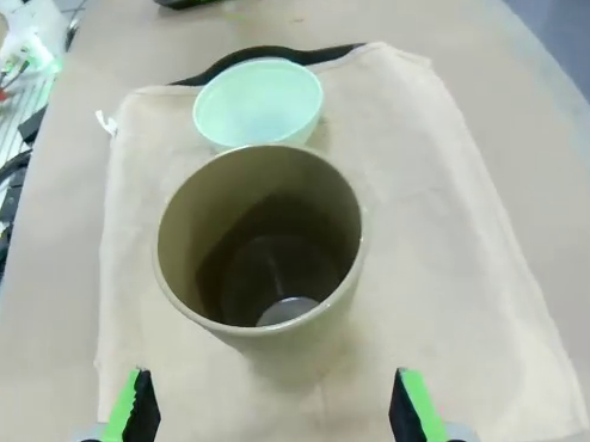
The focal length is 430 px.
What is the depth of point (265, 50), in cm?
43.3
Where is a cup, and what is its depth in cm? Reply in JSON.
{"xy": [253, 294], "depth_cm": 26.0}
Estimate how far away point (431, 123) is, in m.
0.381
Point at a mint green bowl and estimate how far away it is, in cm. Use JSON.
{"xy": [266, 100], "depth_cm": 38.1}
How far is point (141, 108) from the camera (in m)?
0.439
